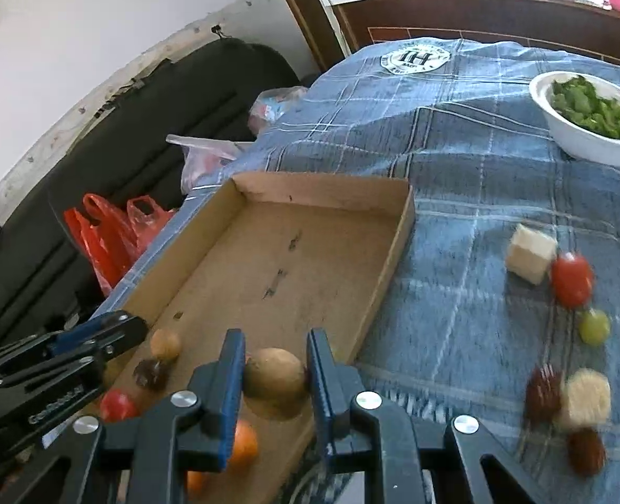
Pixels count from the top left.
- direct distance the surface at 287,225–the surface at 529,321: 22.1cm
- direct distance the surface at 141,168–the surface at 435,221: 100.2cm
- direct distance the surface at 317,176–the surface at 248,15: 135.4cm
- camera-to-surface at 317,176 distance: 28.2cm
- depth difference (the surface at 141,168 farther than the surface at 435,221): 71.0cm
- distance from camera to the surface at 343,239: 26.7cm
